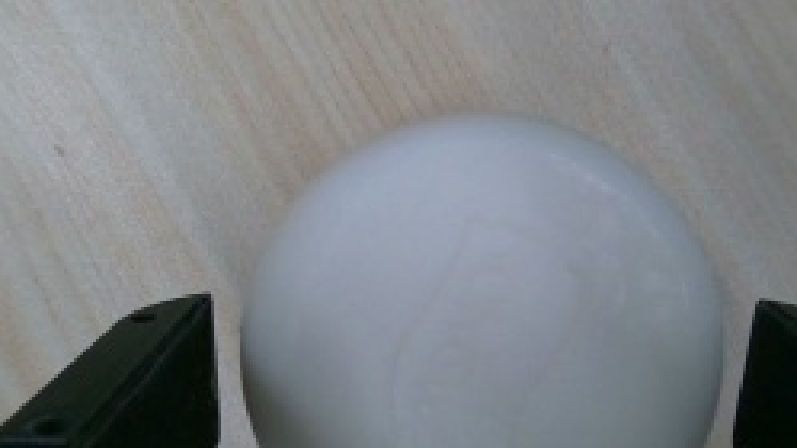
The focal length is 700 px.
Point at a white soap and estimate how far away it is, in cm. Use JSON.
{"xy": [481, 334], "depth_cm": 8.8}
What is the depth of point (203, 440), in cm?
8.7
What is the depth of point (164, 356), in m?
0.077
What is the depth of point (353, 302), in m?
0.089
